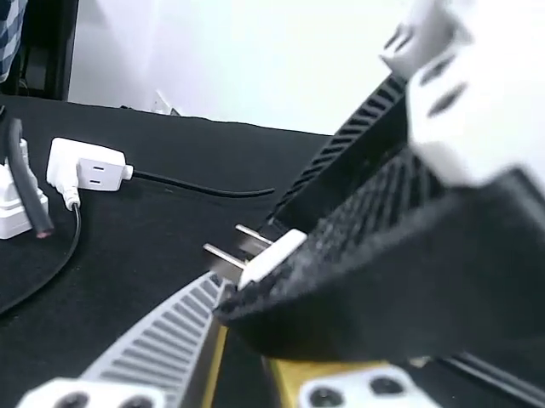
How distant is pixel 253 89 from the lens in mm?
1157

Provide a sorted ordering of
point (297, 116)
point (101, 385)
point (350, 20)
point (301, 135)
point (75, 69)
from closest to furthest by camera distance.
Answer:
point (101, 385) < point (301, 135) < point (350, 20) < point (297, 116) < point (75, 69)

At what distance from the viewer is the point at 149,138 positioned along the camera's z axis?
0.390 metres

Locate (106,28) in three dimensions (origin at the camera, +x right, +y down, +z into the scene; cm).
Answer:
(-62.9, -68.7, 155.4)

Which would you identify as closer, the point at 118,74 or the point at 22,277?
the point at 22,277

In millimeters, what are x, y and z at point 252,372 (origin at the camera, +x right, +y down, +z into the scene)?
(-6, 94, 210)

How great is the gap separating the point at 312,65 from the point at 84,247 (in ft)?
2.757

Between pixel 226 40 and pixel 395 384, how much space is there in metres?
1.285

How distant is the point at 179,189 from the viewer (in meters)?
0.328

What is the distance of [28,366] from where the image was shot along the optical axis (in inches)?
6.67

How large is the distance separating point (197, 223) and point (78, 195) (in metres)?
0.085

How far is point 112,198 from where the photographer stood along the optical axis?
0.288m

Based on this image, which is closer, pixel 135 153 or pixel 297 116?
pixel 135 153

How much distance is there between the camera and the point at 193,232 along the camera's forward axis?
0.945 feet

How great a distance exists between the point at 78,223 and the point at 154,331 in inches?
6.56

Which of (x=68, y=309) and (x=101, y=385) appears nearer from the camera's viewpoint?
(x=101, y=385)

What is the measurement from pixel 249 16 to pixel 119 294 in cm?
108.7

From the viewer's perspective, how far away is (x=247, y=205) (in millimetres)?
347

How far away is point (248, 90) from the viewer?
117.6 centimetres

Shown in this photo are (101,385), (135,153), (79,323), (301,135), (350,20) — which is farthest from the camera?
(350,20)

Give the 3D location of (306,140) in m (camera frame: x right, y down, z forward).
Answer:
(0.063, -0.086, 0.564)

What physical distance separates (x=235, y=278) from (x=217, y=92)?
4.110 feet

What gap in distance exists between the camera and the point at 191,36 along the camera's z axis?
137.2 centimetres
